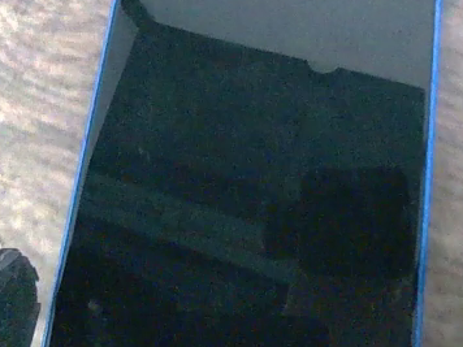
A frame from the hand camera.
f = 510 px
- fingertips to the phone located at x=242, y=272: 0.7cm
